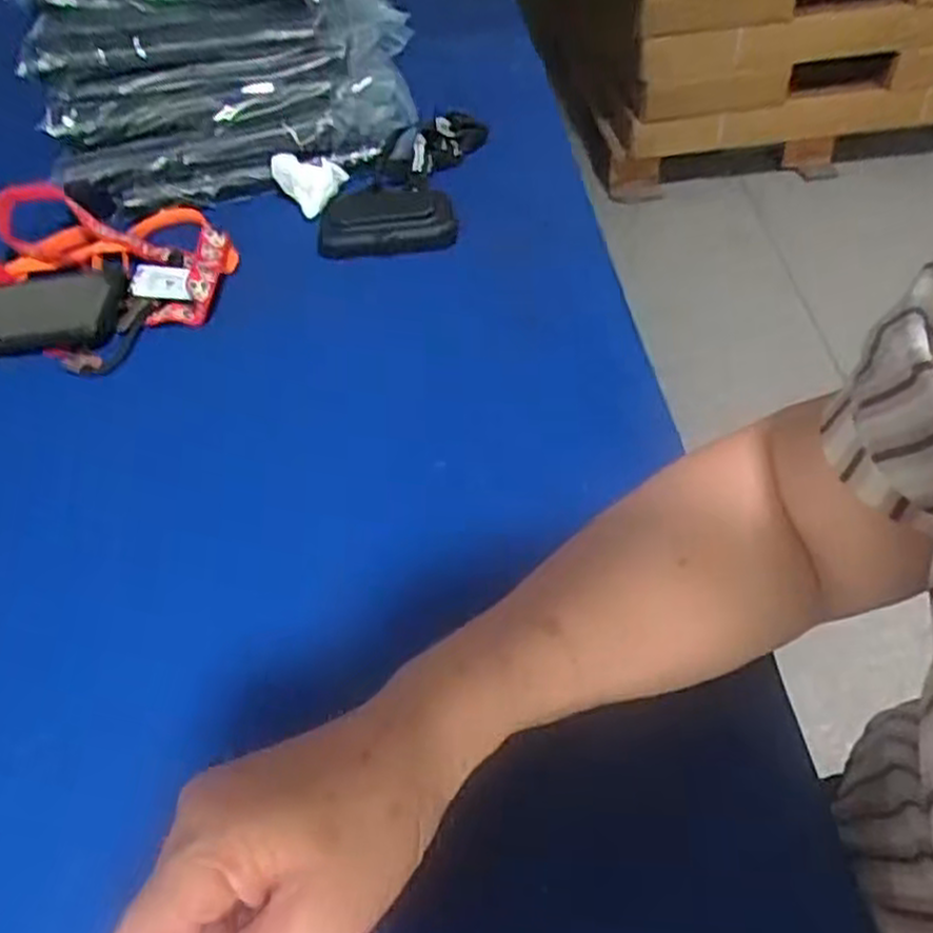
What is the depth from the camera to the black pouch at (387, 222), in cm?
64.2
